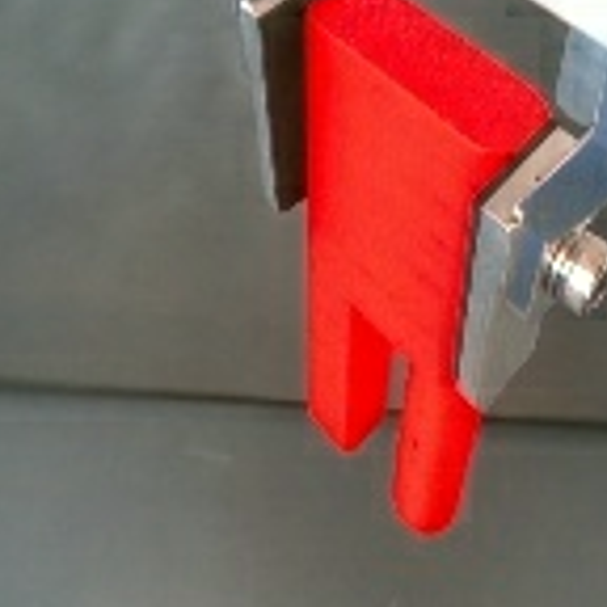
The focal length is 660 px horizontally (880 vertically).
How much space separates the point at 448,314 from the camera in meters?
0.131

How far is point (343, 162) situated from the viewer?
5.48 inches

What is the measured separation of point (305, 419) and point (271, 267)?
0.231ft

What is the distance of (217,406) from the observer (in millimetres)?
396

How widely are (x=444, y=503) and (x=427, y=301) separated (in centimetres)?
5.6

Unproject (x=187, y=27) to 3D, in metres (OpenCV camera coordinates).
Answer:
(-0.061, -0.110, 0.370)

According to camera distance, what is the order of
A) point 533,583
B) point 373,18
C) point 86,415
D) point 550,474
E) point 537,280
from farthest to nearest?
point 86,415 → point 550,474 → point 533,583 → point 373,18 → point 537,280

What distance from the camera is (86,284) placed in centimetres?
38.9

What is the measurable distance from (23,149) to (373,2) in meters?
0.300

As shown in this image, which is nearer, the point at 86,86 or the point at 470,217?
the point at 470,217

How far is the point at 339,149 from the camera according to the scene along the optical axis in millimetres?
139

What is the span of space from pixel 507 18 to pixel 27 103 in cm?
26.3

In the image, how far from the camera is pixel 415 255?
132mm

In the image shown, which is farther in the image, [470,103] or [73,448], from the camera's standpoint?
[73,448]

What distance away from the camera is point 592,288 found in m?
0.104

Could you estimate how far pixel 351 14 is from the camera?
0.133 meters

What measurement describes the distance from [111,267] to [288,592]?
0.170 m

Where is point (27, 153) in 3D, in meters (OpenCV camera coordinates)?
(-0.152, -0.061, 0.383)

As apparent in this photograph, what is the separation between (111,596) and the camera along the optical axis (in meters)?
0.339

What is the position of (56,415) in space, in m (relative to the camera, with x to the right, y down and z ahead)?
(-0.144, 0.050, 0.395)

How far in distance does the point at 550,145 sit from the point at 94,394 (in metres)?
0.341

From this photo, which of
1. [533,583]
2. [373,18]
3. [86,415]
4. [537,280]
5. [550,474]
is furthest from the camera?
[86,415]

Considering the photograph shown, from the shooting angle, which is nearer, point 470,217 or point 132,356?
point 470,217
